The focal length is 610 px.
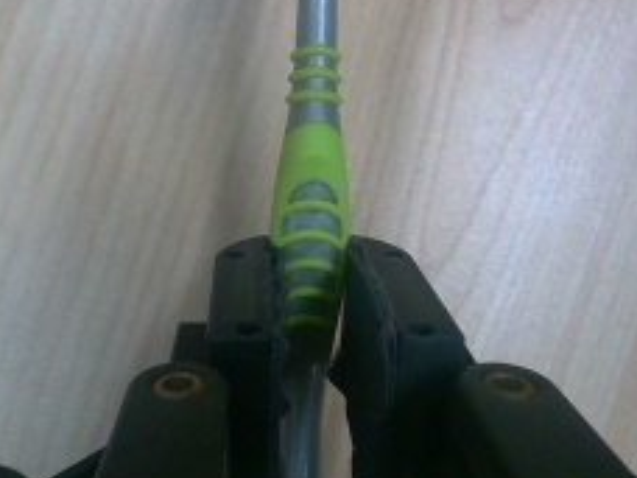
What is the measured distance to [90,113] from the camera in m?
0.135

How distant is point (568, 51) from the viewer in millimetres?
143

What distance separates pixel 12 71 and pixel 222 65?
4.9cm

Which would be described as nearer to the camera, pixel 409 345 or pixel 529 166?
pixel 409 345

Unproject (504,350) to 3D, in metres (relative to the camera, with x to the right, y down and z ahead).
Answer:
(0.040, 0.024, 0.135)

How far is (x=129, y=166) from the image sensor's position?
134 millimetres

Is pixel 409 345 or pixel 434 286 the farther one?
pixel 434 286

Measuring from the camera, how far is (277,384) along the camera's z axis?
0.080 m

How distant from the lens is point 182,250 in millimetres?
133

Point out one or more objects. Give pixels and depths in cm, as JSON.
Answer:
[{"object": "green-and-grey toothbrush", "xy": [317, 202], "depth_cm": 10.4}]

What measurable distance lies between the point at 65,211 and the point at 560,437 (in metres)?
0.110

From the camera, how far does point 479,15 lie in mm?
143

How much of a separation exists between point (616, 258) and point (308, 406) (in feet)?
0.258

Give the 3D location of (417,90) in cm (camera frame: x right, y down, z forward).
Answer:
(2.2, -3.3, 14.0)

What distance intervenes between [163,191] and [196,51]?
0.033 meters

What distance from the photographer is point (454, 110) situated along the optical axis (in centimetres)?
14.0

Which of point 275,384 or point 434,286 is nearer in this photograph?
point 275,384

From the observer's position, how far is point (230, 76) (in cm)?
13.8
